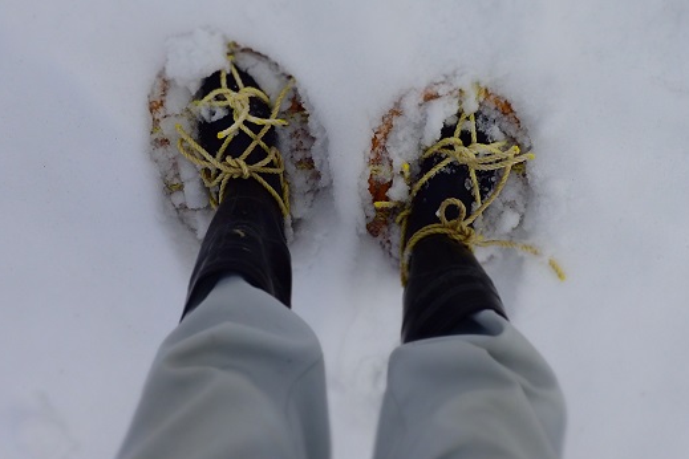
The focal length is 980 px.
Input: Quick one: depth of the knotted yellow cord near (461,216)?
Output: Approx. 134 centimetres.
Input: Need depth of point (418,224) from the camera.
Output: Approx. 137 centimetres.
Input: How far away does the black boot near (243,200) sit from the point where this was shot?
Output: Approx. 135 centimetres.
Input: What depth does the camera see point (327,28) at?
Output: Approx. 133 centimetres.
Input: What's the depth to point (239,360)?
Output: Approx. 103 centimetres.
